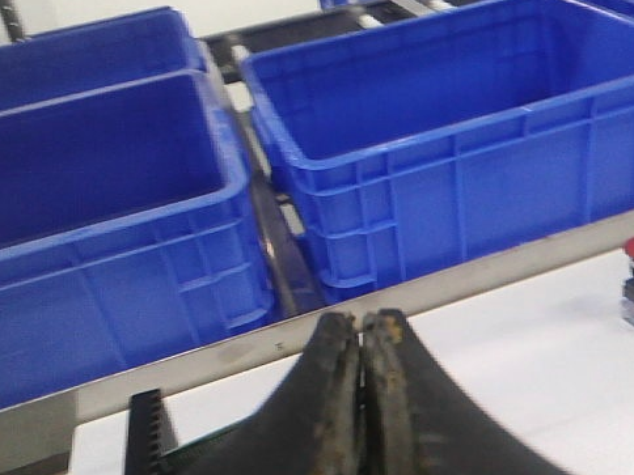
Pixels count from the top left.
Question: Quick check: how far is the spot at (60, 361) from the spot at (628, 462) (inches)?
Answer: ~17.7 in

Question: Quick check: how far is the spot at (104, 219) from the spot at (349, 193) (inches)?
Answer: ~16.2 in

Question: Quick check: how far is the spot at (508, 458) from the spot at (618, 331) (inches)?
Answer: ~21.0 in

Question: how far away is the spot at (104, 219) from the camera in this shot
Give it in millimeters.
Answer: ~838 mm

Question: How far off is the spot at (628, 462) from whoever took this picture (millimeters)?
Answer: ~428 mm

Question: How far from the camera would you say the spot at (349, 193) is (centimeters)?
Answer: ~55.4 cm

